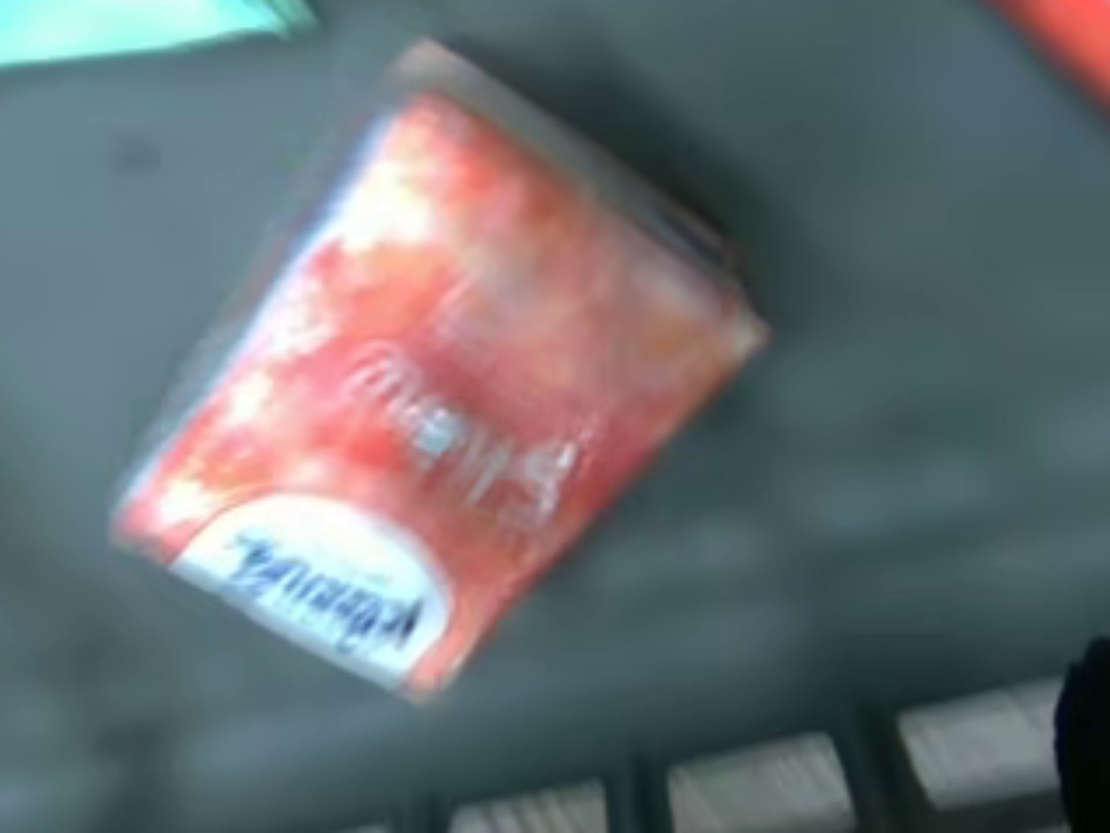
From the image, estimate how long the red-orange snack packet seen at (502, 327) really is.
~7.5 centimeters
Depth of the red-orange snack packet seen at (502, 327) from the viewer?
~13.6 centimeters
would the red-orange snack packet seen at (502, 327) be more than 9 centimeters across
No
